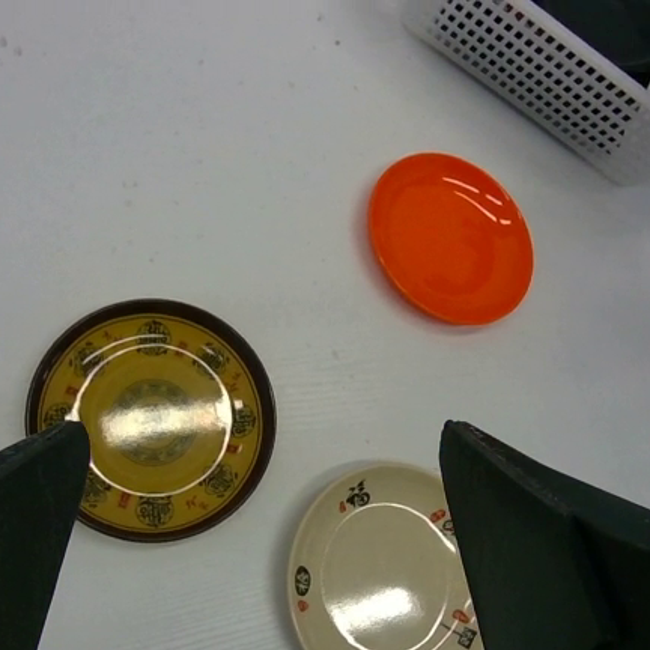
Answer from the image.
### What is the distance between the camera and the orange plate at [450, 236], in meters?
0.474 m.

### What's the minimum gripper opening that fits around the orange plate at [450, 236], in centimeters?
14.9 cm.

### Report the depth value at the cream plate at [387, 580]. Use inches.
15.1 in.

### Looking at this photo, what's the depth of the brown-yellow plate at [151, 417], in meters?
0.364 m.

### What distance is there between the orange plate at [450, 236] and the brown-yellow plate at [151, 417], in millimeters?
279 mm.

